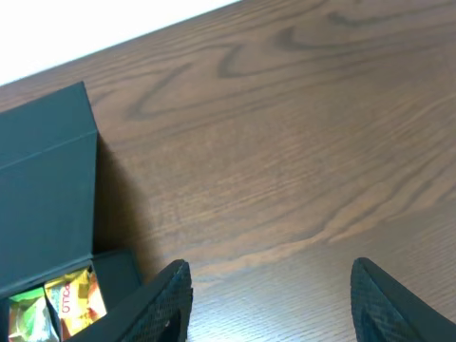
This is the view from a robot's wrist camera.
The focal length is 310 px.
Please say if the green snack packet is on the left or right of the tool.
Left.

tcp to the green snack packet along the approach axis, how far
Give it in centimetres.
About 17.8 cm.

Based on the wrist camera, what up or down move of the end effector aligns it with the green snack packet, in centimetres?
Down by 22.4 cm.

